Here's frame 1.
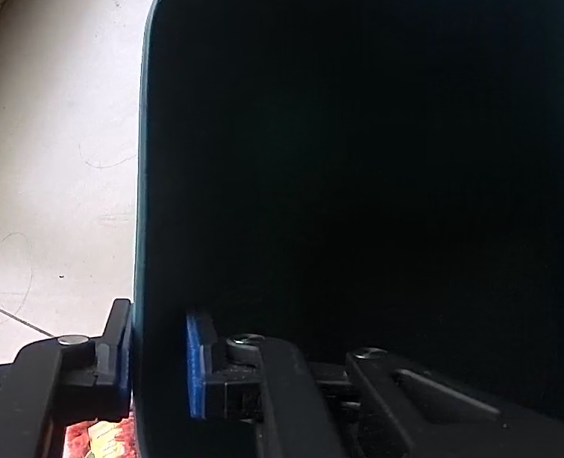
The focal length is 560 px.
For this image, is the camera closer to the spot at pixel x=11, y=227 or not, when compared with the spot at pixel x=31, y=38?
Yes.

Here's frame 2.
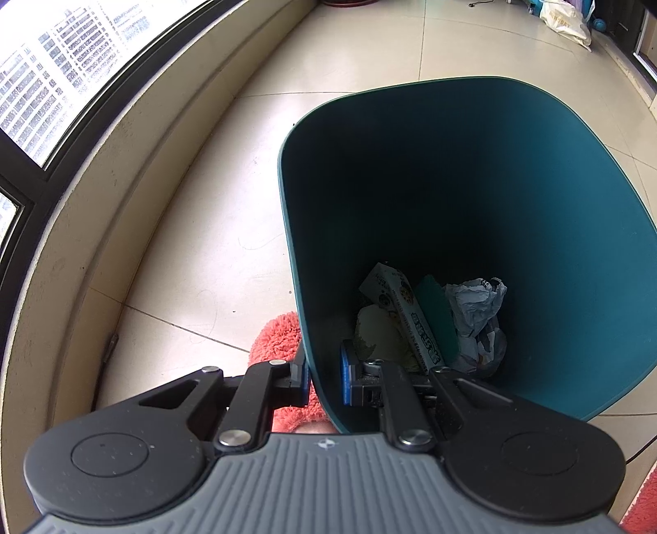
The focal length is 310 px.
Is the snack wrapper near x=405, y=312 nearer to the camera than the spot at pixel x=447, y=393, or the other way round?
Of the spot at pixel x=447, y=393 and the snack wrapper near x=405, y=312, the shallower in depth is the spot at pixel x=447, y=393.

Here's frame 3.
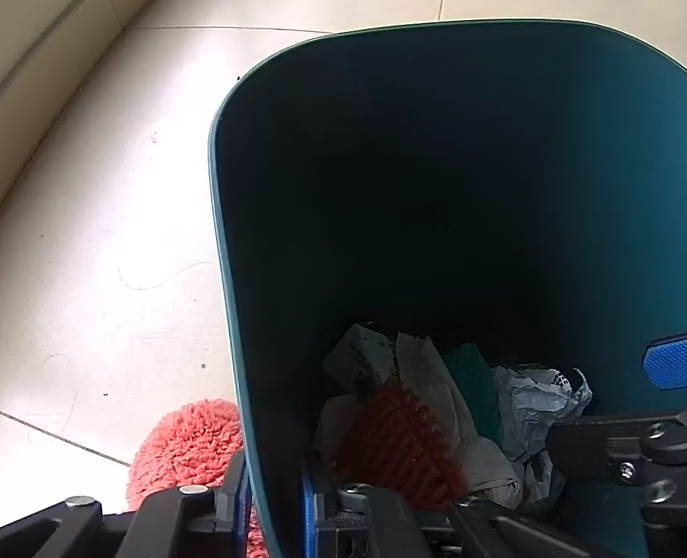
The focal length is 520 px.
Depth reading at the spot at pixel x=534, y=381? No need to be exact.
The spot at pixel x=534, y=381 sits 32 cm from the camera.

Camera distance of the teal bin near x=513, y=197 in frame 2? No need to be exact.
Measured from the camera, the teal bin near x=513, y=197 in frame 2 is 25 cm away.

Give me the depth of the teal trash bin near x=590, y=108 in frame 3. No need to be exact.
The teal trash bin near x=590, y=108 in frame 3 appears at a camera distance of 22 cm.

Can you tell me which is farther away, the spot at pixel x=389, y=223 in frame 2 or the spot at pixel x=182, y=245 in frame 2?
Ranking the spot at pixel x=389, y=223 in frame 2 and the spot at pixel x=182, y=245 in frame 2 by depth, the farther comes out as the spot at pixel x=182, y=245 in frame 2.

